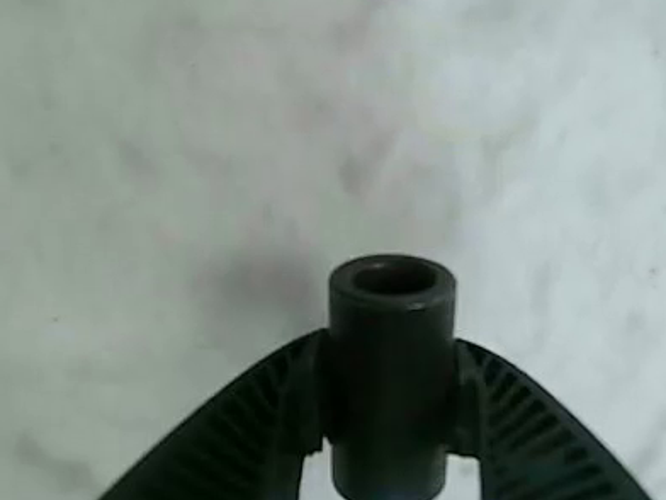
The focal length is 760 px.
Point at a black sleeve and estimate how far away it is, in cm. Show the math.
Pixel: (391, 332)
Edges: (342, 382), (454, 382)
Span in the image = 454 − 342 = 112 px
Physical span ≈ 1.8 cm
Distance from the camera = focal length × physical span / span in the image = 760 × 1.8 / 112 = 12.2 cm
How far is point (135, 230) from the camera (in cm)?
13.9
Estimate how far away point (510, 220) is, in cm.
14.6
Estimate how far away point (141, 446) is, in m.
0.143
